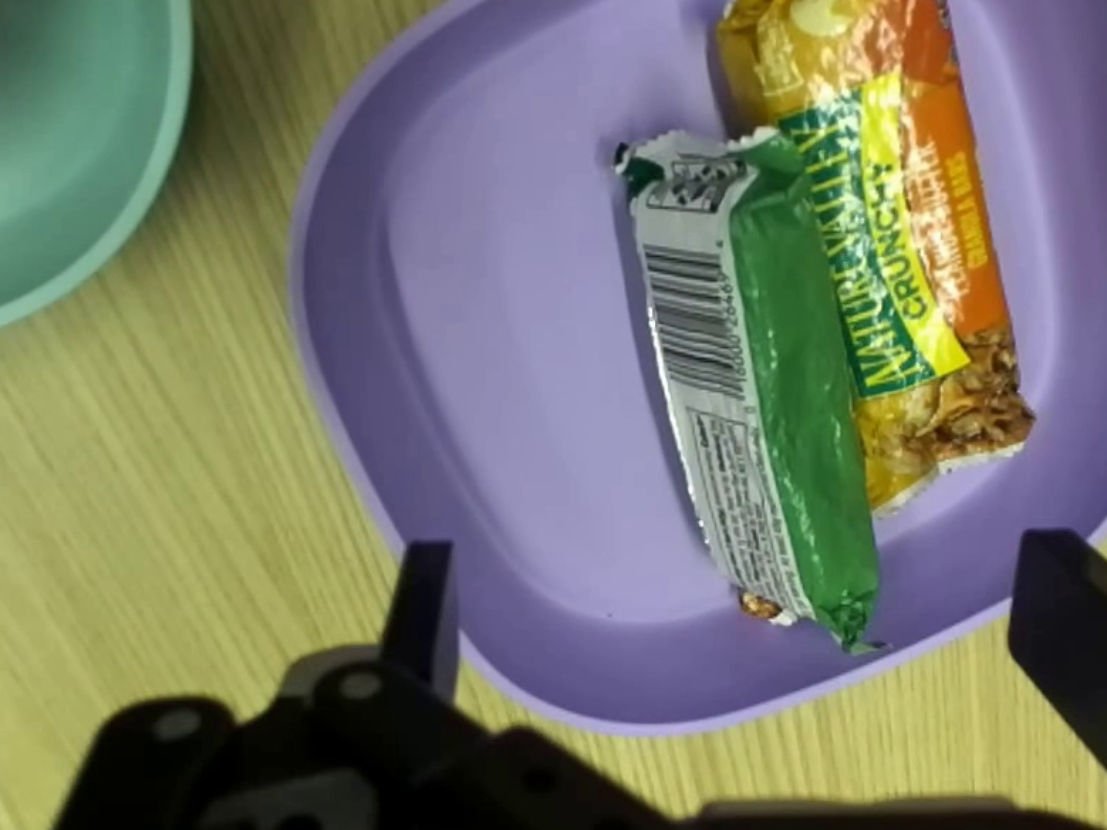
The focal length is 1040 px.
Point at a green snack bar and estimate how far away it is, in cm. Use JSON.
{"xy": [742, 310], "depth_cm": 21.4}
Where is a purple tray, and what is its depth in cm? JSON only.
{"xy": [465, 317], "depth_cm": 24.9}
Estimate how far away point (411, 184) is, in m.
0.234
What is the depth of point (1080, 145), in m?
0.235
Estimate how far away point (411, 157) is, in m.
0.231
